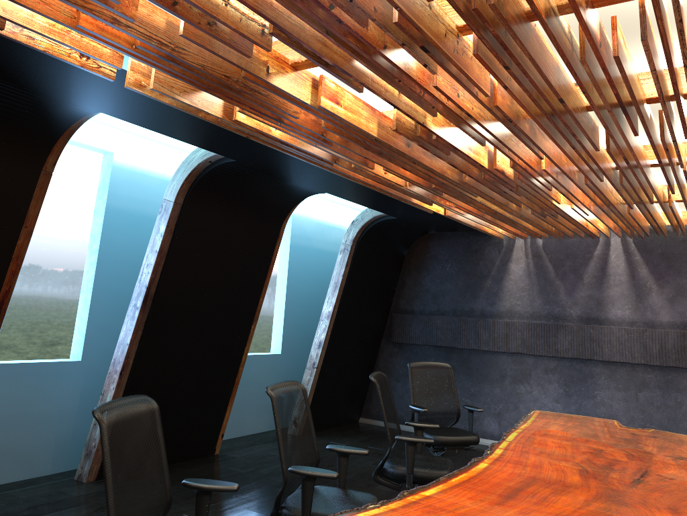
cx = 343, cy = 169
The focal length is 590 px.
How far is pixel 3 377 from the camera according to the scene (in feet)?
17.8

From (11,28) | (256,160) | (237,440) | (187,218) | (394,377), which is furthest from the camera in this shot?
(394,377)

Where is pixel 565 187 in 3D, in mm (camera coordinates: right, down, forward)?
(2023, 159, 5351)

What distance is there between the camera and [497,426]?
27.5 feet

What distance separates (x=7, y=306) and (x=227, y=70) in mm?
2892

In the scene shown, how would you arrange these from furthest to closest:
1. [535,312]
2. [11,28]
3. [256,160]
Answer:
1. [535,312]
2. [256,160]
3. [11,28]

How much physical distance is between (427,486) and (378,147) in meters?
2.28

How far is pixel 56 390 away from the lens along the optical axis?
584cm

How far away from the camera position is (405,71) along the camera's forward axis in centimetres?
303

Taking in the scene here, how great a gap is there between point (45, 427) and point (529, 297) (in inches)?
248

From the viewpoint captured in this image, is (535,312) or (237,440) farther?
(535,312)

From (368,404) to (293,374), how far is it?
1.45 m

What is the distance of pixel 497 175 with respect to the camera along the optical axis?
503 cm

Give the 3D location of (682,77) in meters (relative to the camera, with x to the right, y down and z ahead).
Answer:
(2.05, -0.56, 3.56)

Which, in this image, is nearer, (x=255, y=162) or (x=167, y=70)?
(x=167, y=70)

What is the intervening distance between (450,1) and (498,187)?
3398mm

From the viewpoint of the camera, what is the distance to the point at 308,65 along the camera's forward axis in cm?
346

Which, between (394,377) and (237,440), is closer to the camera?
(237,440)

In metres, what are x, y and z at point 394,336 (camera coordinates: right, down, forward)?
(0.82, 2.70, 9.52)

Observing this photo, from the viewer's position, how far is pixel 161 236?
226 inches

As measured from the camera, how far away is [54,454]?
18.9ft

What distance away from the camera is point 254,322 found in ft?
23.1

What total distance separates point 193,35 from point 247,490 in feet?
15.2
